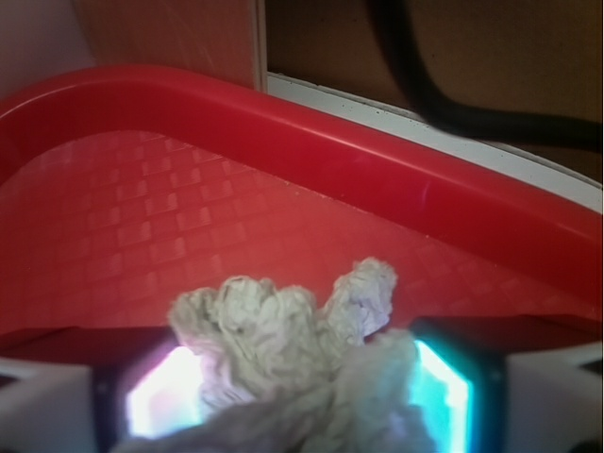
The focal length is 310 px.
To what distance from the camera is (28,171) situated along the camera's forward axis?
0.101 meters

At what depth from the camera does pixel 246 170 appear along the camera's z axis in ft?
0.342

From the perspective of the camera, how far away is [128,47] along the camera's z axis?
11.3cm

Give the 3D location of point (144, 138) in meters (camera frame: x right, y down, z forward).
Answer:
(-0.051, -0.034, 0.111)

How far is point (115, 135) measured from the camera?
0.364 feet

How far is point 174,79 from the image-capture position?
99 millimetres

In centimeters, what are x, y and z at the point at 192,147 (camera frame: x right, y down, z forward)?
(-3.3, -2.9, 10.9)

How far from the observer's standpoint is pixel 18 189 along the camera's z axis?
97mm

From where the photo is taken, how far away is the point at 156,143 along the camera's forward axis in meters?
0.109

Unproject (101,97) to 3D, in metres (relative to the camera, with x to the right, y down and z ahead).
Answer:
(-0.064, -0.046, 0.103)

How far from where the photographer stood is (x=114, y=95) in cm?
10.3

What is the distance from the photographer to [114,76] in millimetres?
101
